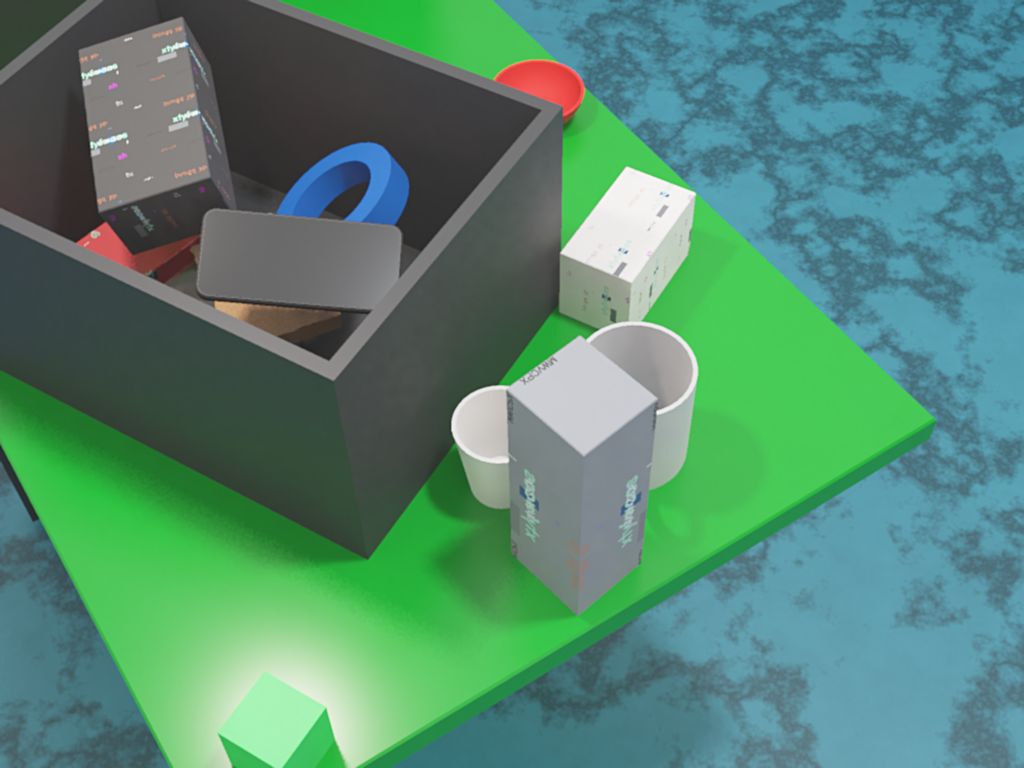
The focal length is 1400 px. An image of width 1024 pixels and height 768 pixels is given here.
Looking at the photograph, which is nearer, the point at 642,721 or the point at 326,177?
the point at 326,177

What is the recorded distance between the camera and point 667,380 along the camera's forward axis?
1.106m

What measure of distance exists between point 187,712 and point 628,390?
0.390 m

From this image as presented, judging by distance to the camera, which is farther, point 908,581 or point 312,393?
point 908,581

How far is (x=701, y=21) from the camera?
8.106 ft

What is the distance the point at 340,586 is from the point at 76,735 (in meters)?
0.775

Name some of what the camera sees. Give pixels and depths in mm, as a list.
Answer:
- cube (276, 728): 922 mm
- phone (296, 261): 1014 mm

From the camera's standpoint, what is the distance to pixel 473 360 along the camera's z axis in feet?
3.572

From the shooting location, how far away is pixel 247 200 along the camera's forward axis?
129.8 centimetres

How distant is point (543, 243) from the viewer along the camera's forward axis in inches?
44.21

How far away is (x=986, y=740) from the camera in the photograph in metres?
1.637

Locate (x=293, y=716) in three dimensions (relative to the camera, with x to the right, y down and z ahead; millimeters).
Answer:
(-145, 220, 927)

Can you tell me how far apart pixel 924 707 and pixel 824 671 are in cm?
12.2

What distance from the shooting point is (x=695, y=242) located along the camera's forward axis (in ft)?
4.128

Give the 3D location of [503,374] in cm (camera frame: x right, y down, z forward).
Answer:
(-0.7, -0.8, 116.2)

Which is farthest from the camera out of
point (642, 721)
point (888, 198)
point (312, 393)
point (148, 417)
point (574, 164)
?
point (888, 198)

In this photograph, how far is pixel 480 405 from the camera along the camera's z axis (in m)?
1.067

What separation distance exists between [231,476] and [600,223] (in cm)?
36.7
